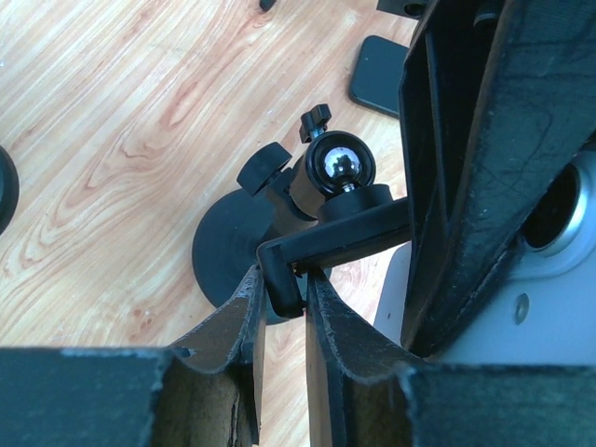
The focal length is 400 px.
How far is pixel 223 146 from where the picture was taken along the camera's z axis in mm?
347

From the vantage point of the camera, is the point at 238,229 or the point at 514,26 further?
the point at 238,229

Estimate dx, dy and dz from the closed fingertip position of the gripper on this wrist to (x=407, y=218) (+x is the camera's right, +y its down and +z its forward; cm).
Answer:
(3.8, -2.0, -2.1)

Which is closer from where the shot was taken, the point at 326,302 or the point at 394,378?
the point at 394,378

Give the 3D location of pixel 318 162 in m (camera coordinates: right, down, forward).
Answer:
(0.007, -0.022, 0.145)

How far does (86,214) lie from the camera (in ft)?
1.04

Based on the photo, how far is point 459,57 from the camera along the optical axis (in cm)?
9.0

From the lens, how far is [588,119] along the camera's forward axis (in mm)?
54

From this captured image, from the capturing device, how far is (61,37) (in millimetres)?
347

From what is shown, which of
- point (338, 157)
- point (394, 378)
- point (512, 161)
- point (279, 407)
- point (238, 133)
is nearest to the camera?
point (394, 378)

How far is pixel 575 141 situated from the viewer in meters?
0.06

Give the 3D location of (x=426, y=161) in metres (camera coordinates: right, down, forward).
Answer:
(0.034, -0.017, 0.109)

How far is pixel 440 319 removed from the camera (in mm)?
91

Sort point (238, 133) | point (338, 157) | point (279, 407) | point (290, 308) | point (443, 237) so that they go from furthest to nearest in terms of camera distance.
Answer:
point (238, 133), point (279, 407), point (338, 157), point (290, 308), point (443, 237)

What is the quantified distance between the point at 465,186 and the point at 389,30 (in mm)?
383

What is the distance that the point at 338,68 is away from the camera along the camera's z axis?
0.38 meters

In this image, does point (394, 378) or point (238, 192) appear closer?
point (394, 378)

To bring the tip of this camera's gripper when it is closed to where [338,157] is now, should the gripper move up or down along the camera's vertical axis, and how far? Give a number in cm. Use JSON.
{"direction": "up", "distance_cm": 4.2}

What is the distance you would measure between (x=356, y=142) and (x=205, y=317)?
0.715 ft

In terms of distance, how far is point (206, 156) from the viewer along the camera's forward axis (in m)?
0.34

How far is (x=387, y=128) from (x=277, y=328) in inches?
8.09

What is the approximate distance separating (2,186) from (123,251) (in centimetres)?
10.2

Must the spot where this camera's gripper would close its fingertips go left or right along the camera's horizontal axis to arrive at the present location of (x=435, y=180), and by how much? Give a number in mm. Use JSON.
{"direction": "right", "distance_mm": 40}

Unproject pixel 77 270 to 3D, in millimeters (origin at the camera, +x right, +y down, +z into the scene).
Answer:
(-172, 37, 309)

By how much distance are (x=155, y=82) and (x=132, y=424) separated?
36.7cm

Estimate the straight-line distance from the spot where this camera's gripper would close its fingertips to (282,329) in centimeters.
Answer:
18.6

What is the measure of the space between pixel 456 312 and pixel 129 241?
0.29 meters
